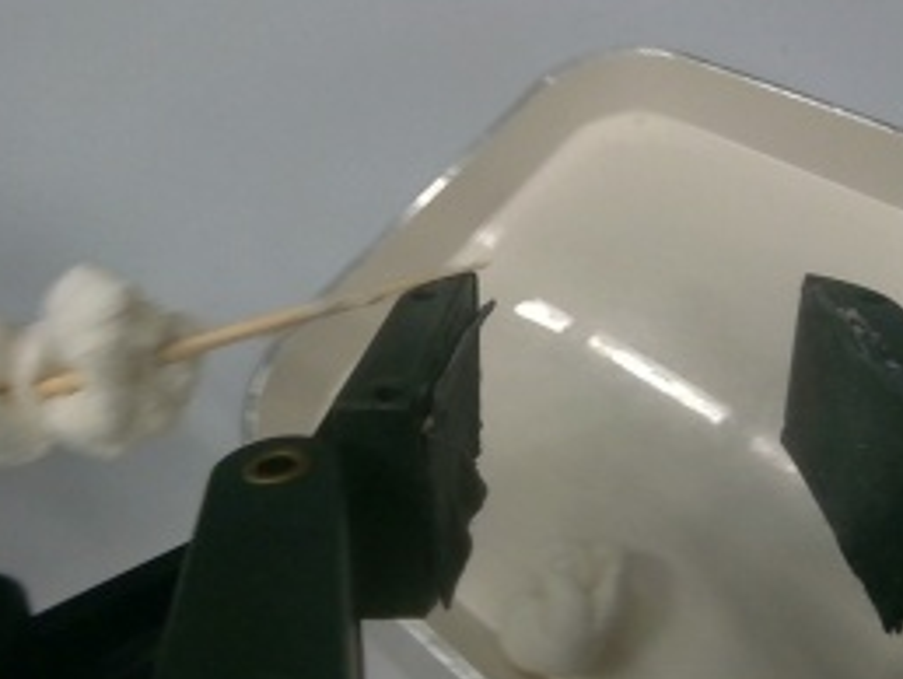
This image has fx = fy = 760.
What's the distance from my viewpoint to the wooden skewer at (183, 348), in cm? Looks like 10.4 centimetres.
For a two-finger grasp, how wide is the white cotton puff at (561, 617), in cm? I'd put it at 1.8 centimetres.
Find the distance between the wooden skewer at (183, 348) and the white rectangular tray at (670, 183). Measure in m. Best guess: 0.135 metres.
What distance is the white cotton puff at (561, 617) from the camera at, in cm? Its depth is about 14.8 centimetres.
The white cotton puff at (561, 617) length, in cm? I'd say 2.6 centimetres.
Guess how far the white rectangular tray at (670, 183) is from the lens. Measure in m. That's 0.205 metres.
